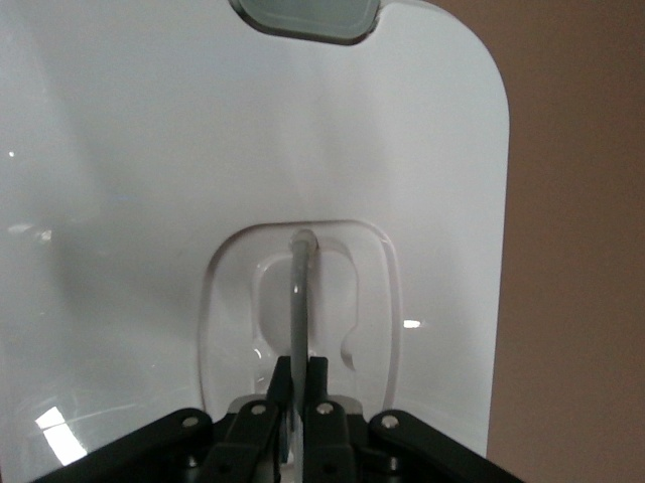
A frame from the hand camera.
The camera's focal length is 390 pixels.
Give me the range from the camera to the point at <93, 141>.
6.1 in.
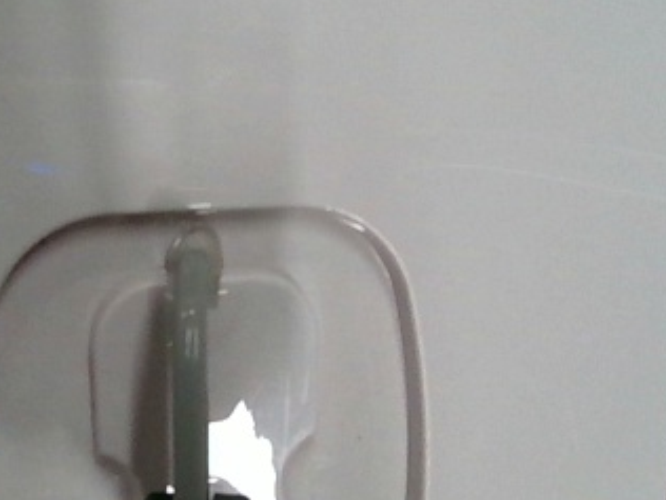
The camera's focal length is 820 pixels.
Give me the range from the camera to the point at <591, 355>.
8.7 in.
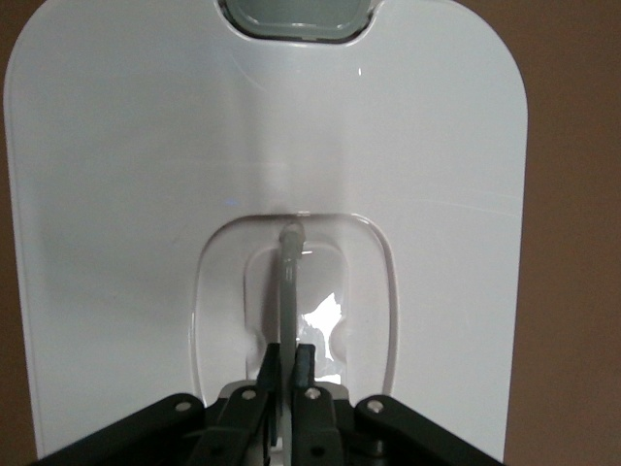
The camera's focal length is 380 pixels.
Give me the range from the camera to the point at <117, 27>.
6.1 in.
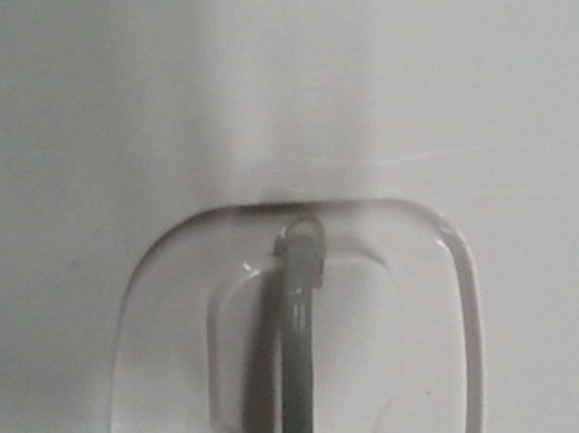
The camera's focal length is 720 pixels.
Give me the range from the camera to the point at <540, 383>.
8.6 in.
